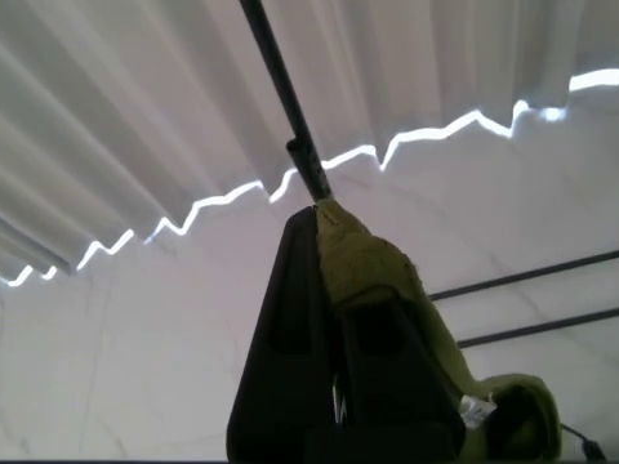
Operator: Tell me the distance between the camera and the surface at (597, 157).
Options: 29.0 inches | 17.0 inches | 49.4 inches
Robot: 49.4 inches
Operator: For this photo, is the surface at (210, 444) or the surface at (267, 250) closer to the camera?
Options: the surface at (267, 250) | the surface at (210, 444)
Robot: the surface at (210, 444)
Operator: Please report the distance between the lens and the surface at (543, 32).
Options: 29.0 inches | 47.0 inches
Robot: 47.0 inches
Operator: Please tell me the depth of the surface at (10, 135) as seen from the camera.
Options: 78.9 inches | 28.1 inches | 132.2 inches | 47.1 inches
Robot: 47.1 inches
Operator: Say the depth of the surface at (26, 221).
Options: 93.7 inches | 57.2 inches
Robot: 57.2 inches
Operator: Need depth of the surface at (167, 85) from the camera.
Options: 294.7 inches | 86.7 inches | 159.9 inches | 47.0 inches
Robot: 47.0 inches
